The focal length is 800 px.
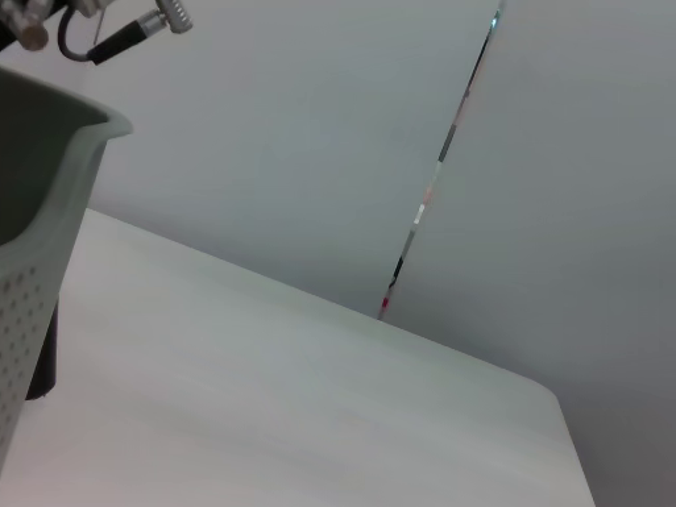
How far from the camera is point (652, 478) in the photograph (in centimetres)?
87.1

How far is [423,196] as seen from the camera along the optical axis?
33.34 inches

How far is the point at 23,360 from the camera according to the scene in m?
0.310

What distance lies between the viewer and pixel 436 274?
2.827 feet

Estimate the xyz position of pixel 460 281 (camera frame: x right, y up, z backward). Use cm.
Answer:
(13.1, -3.0, -86.0)

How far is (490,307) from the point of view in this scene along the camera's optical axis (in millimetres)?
861

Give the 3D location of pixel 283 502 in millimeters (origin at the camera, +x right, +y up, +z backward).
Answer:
(-30, -140, -454)

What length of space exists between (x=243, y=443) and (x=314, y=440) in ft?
0.187

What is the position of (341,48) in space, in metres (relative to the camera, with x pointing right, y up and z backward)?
(0.004, 0.212, -0.825)

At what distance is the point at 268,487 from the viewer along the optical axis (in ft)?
1.519

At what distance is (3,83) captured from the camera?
346 mm

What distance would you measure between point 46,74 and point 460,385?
0.504m

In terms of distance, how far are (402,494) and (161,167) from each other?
0.497 meters

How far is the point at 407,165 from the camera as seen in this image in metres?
0.842

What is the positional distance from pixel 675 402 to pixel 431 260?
29.2 centimetres

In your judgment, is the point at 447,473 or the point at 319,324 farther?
the point at 319,324

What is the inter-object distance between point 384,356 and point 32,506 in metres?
0.404

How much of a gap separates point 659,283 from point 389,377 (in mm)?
325

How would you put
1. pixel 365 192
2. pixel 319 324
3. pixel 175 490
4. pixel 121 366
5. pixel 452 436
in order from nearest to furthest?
1. pixel 175 490
2. pixel 121 366
3. pixel 452 436
4. pixel 319 324
5. pixel 365 192

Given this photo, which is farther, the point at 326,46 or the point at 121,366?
the point at 326,46

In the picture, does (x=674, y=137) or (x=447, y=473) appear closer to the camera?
(x=447, y=473)

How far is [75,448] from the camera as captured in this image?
0.433 m

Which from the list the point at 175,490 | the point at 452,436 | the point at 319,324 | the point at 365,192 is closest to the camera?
the point at 175,490
